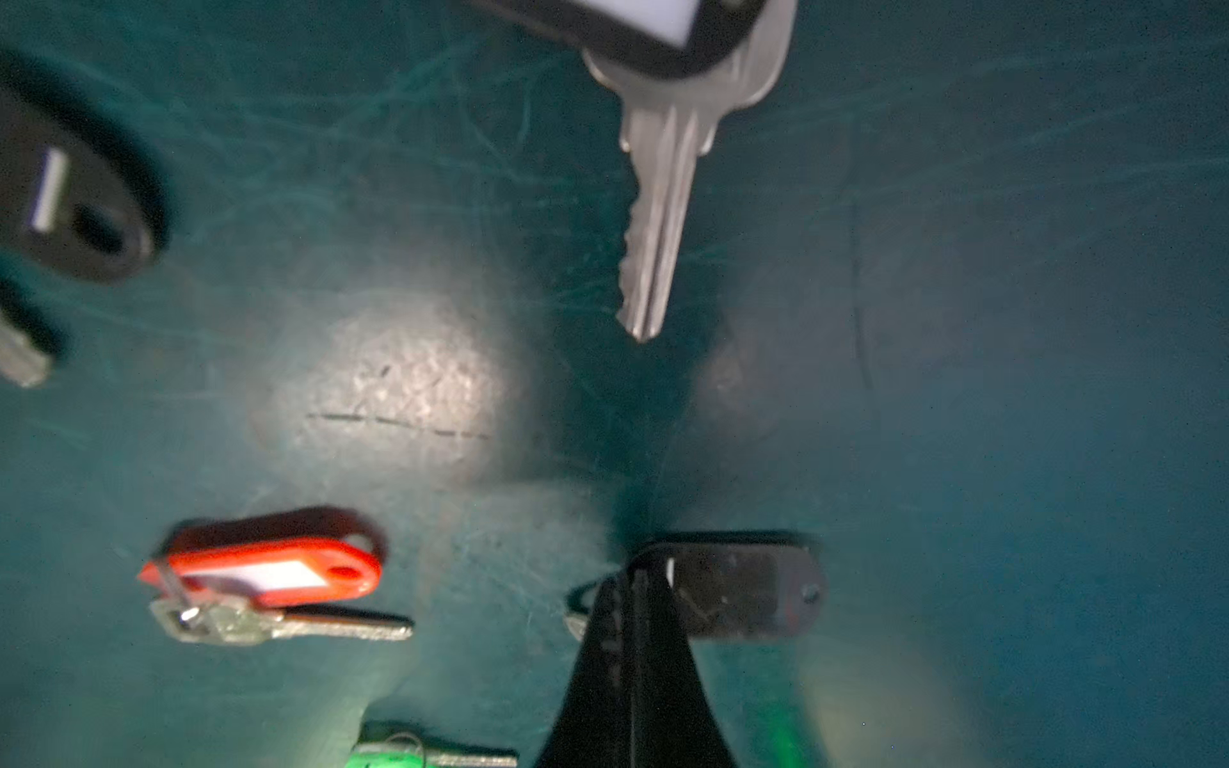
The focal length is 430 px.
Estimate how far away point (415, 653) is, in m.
0.117
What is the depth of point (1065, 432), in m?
0.094
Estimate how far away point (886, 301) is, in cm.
7.7
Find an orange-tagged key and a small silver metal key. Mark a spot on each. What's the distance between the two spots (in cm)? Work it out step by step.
Orange-tagged key: pixel (288, 571), depth ≈ 9.1 cm
Small silver metal key: pixel (219, 622), depth ≈ 9.7 cm
Difference in the image plane ≈ 2.5 cm
Depth difference = 9.7 − 9.1 = 0.6 cm
Distance = √(difference in the image plane² + depth difference²) = √(2.5² + 0.6²) = 2.6 cm
